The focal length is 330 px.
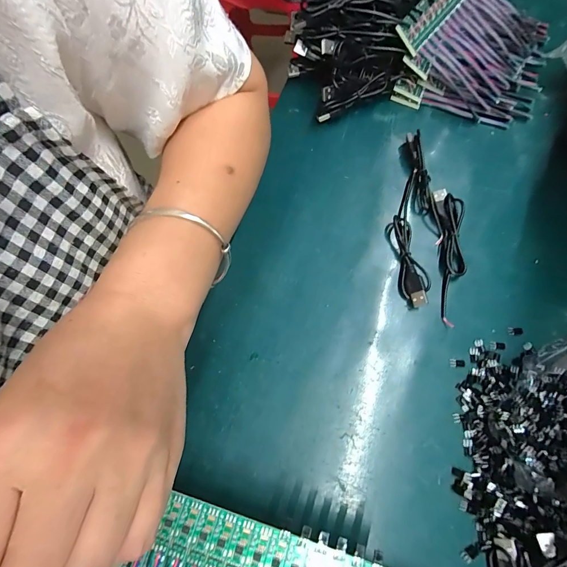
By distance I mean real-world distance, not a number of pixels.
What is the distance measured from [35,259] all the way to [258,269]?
17.2 cm

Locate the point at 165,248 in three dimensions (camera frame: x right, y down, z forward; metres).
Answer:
(-0.066, -0.020, 0.184)

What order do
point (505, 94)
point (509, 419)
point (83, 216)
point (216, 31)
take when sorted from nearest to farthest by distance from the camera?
point (83, 216) → point (216, 31) → point (509, 419) → point (505, 94)

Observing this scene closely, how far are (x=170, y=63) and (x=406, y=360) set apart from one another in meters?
0.27

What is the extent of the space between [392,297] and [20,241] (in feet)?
0.87

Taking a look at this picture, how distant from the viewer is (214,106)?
23.1cm

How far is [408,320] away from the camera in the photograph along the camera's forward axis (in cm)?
28.8

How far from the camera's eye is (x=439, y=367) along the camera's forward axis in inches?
10.86

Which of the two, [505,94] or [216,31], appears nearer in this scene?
[216,31]

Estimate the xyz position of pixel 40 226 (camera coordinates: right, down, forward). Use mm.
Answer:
(-119, -28, 163)

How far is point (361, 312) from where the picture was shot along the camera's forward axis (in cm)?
29.0

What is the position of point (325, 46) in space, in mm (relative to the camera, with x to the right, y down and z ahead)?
(40, -226, 303)

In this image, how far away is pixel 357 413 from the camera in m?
0.27

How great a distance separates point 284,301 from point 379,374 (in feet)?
0.34

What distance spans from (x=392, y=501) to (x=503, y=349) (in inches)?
6.09

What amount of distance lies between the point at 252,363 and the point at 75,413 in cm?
17.1

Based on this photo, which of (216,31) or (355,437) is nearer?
(216,31)

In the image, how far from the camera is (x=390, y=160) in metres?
0.34

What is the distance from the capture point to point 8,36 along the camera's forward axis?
4.88 inches

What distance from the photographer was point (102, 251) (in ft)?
0.64

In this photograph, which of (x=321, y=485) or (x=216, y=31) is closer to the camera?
(x=216, y=31)

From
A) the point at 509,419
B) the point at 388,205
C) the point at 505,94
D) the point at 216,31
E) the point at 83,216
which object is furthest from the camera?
the point at 505,94

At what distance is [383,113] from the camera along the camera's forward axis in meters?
0.35
